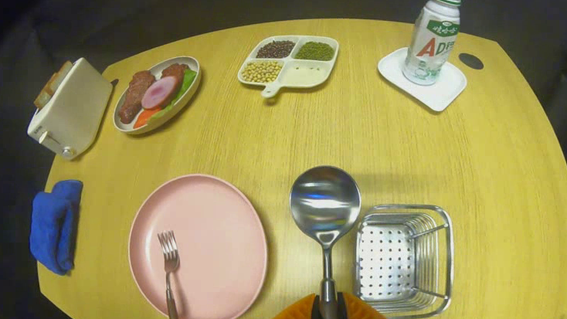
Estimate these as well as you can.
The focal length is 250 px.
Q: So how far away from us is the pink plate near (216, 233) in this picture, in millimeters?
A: ~288 mm.
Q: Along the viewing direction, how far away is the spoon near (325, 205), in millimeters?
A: ~143 mm.
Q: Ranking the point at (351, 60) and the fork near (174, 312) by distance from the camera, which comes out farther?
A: The point at (351, 60).
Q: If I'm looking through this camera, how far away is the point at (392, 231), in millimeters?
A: ~250 mm.
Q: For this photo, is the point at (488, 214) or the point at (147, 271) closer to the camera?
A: The point at (488, 214).
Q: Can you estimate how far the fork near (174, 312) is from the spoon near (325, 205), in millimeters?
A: ~238 mm.
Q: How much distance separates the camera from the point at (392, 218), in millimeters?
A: ~245 mm.
